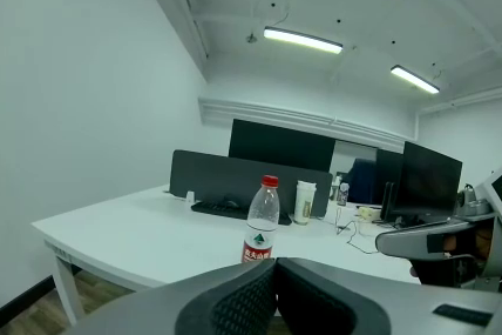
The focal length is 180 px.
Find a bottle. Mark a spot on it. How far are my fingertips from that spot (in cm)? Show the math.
Where the fingertips would meet: at (284, 256), depth ≈ 11.0 cm
Bottle: at (264, 207), depth ≈ 34.1 cm
Forward = object depth − fingertip depth = 34.1 − 11.0 = 23.1 cm
Right of the fingertips ≈ -2.2 cm
Down from the fingertips ≈ 1.1 cm
Total distance = √(forward² + right² + down²) = √(23.1² + (-2.2)² + 1.1²) = 23.2 cm
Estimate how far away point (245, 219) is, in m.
0.74
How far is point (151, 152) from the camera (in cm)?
184.3
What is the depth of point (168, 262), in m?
0.35
